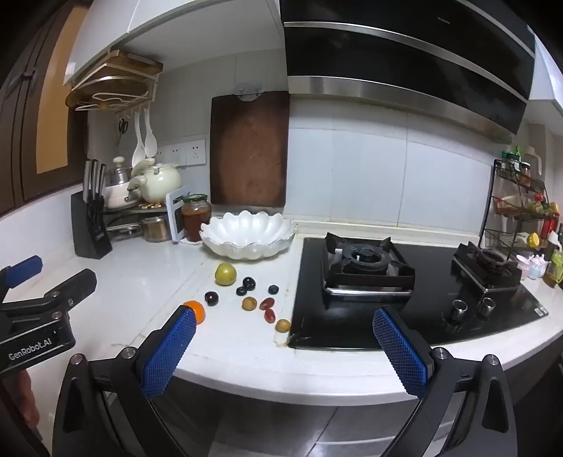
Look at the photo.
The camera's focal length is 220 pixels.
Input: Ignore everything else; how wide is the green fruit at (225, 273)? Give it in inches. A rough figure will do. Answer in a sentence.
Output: I'd say 2 in.
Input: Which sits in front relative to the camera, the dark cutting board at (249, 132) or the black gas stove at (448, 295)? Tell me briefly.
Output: the black gas stove
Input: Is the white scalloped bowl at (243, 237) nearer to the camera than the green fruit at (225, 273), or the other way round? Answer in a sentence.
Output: The nearer one is the green fruit.
